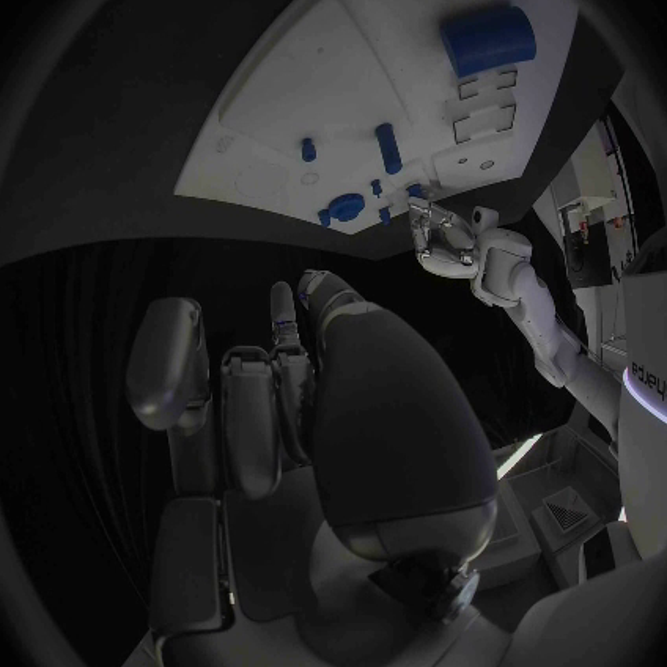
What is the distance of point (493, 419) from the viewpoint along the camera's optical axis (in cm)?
94.4

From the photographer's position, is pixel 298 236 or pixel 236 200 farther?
pixel 298 236

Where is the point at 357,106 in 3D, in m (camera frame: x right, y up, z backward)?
(0.020, 0.147, -0.132)

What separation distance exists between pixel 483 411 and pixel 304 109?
1.27 m

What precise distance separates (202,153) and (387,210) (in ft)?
1.05

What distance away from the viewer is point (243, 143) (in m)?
0.16

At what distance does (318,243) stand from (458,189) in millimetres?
341

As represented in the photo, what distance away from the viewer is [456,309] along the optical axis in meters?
0.96

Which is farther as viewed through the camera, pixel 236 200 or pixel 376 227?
pixel 376 227

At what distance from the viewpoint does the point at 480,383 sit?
0.95 metres

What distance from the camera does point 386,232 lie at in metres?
0.54

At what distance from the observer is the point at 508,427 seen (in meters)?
0.94

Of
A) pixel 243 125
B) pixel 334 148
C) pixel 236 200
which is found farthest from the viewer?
pixel 236 200

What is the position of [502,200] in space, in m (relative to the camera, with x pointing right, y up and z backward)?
(0.395, 0.251, -0.362)

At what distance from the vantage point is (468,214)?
0.45 metres

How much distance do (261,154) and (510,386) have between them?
136.5cm

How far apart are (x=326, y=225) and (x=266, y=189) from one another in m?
0.13

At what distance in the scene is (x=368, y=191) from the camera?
0.989ft

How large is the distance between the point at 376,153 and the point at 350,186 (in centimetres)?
8.8

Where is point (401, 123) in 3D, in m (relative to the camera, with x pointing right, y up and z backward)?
(0.064, 0.157, -0.154)

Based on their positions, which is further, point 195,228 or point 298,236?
point 298,236

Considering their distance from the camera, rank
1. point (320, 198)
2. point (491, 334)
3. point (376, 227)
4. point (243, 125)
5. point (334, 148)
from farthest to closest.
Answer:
point (491, 334) → point (376, 227) → point (320, 198) → point (334, 148) → point (243, 125)

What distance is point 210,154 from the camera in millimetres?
154
